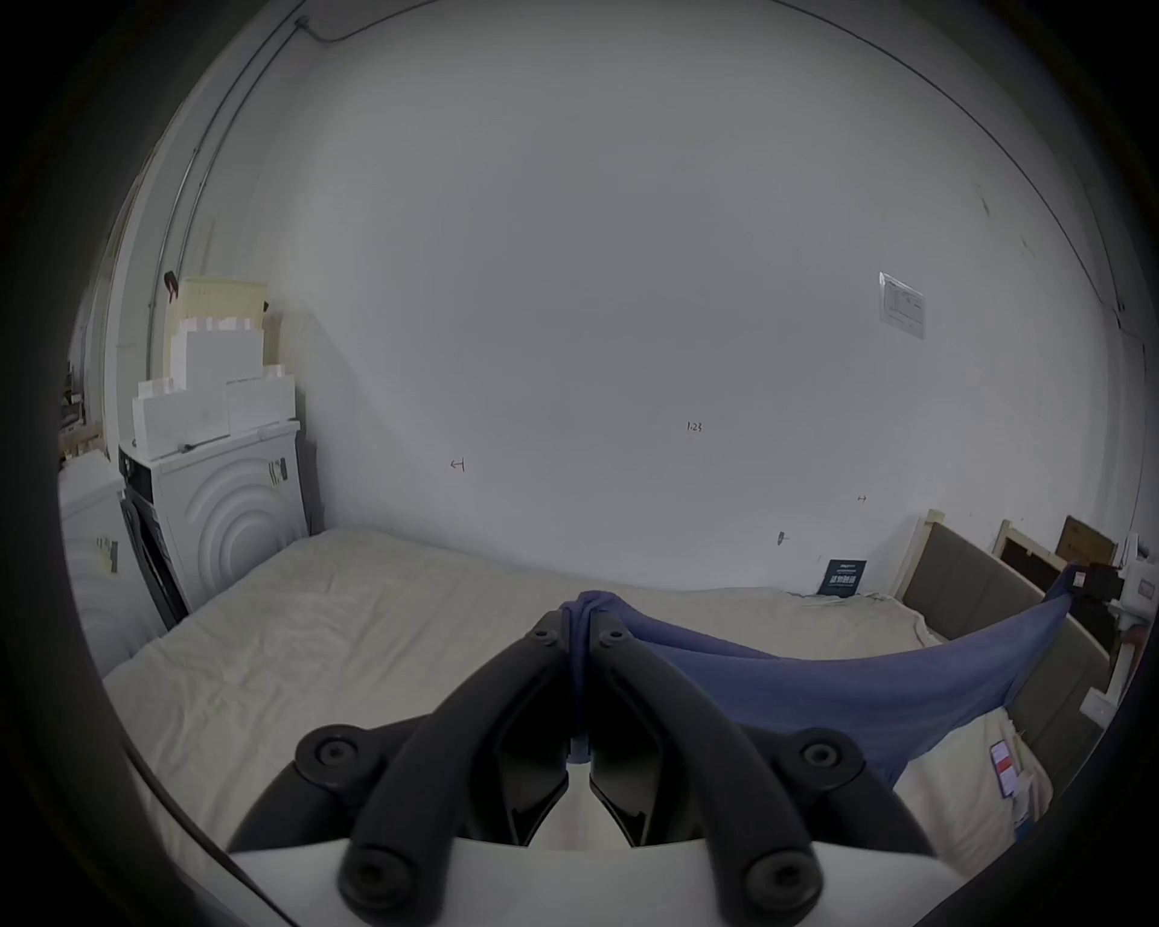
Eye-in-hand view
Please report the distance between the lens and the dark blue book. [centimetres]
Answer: around 89.6 cm
